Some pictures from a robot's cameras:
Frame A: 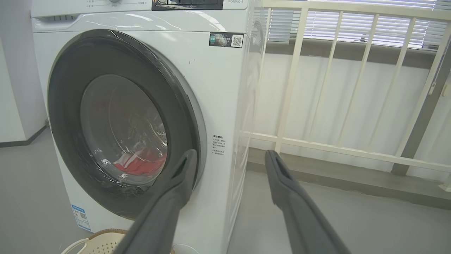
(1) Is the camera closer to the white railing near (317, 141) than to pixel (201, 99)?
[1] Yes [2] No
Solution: [2]
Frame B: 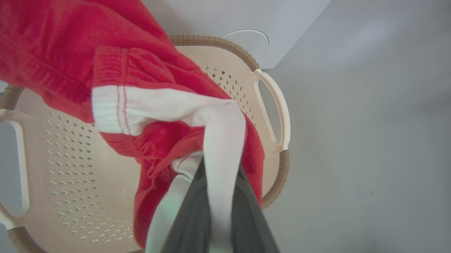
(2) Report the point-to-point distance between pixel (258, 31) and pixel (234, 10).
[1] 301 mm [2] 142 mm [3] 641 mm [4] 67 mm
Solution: [4]
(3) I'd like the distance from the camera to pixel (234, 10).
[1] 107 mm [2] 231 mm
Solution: [2]
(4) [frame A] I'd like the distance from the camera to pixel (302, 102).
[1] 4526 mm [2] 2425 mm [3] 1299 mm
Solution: [3]
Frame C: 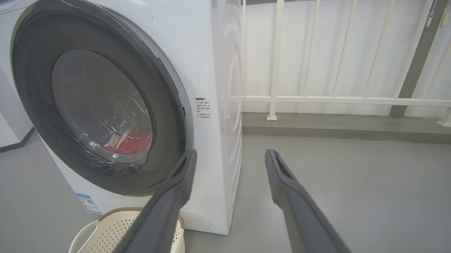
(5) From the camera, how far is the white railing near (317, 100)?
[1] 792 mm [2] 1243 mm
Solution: [2]
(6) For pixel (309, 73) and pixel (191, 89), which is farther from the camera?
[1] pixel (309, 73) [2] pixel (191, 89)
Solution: [1]
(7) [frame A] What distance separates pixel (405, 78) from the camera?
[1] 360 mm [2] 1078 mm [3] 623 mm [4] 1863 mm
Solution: [2]
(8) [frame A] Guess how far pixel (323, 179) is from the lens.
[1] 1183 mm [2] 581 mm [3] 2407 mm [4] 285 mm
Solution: [1]
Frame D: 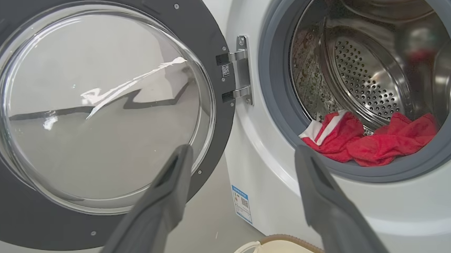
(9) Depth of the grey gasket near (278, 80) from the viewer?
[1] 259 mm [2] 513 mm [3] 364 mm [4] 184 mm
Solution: [2]
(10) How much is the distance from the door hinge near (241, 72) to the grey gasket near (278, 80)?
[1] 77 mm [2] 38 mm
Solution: [1]
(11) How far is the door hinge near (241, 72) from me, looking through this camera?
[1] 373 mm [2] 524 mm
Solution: [2]
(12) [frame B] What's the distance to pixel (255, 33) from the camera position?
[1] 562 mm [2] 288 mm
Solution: [2]
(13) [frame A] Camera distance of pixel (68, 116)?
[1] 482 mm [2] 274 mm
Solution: [1]
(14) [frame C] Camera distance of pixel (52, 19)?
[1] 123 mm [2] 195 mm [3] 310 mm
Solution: [3]
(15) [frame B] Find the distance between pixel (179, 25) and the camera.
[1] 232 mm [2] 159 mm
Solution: [1]
